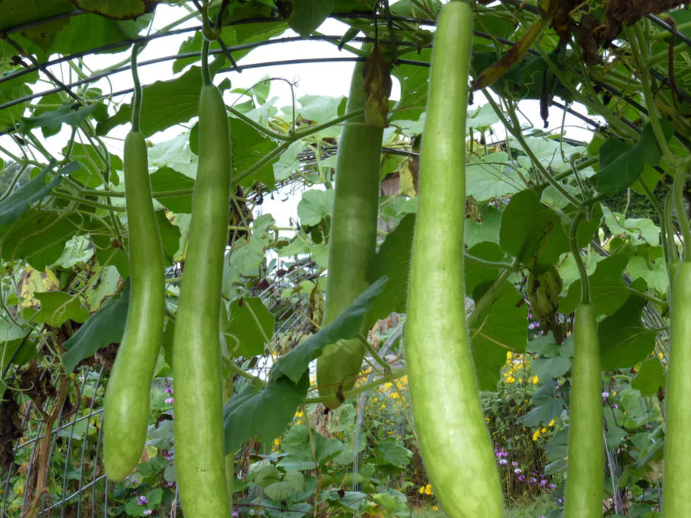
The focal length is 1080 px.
At what distance from the camera does the spot at pixel (689,465) appear? Answer in a sentence. Answer: The spot at pixel (689,465) sits about 36.6 inches away.
Tell me the distance from the viewpoint to the gourd stem at (580,259). Tell me briefly. Answer: 46.6 inches, roughly.
How far is it from the long green gourd at (140,313) over to the green stem at (528,151)? Tell me briefly. Answer: About 20.6 inches.
